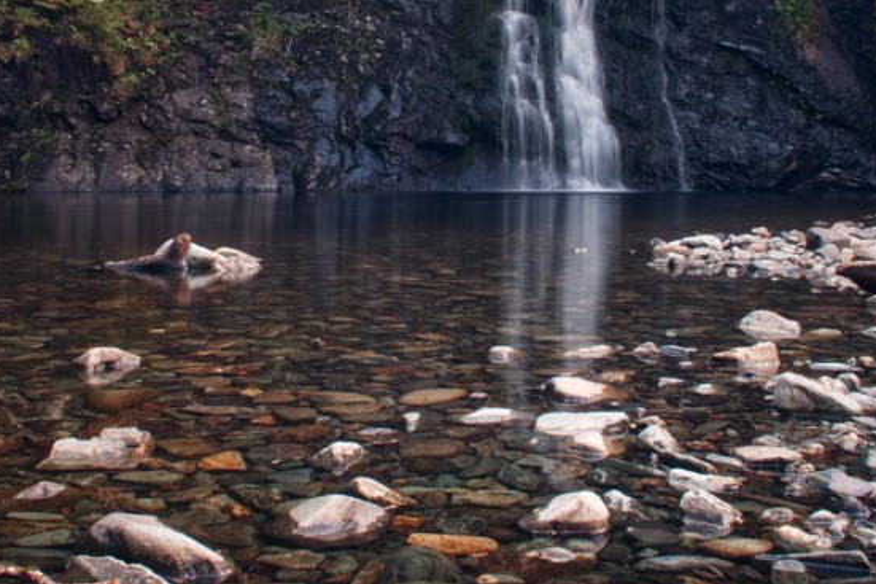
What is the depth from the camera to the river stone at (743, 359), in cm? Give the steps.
Edge pixels: (713, 359), (776, 345)
Real size parallel to the image plane ≈ 31.9 cm
Apparent size = √((776 - 713)² + (359 - 345)²) = 65 px
Focal length ≈ 860 px
Distance from the camera = focal length · real size / apparent size = 860 · 31.9 / 65 = 422.1 cm
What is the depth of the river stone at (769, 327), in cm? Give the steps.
Edge pixels: (737, 324), (801, 326)
Real size parallel to the image plane ≈ 37.8 cm
Apparent size = √((801 - 737)² + (326 - 324)²) = 64 px
Distance from the camera = focal length · real size / apparent size = 860 · 37.8 / 64 = 507.9 cm
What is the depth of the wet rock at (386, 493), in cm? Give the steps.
Edge pixels: (353, 478), (413, 505)
Real size parallel to the image plane ≈ 19.1 cm
Apparent size = √((413 - 353)² + (505 - 478)²) = 66 px
Distance from the camera = focal length · real size / apparent size = 860 · 19.1 / 66 = 248.9 cm
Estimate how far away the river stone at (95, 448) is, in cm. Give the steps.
Edge pixels: (48, 450), (152, 448)
Real size parallel to the image plane ≈ 33.7 cm
Apparent size = √((152 - 48)² + (450 - 448)²) = 104 px
Distance from the camera = focal length · real size / apparent size = 860 · 33.7 / 104 = 278.7 cm
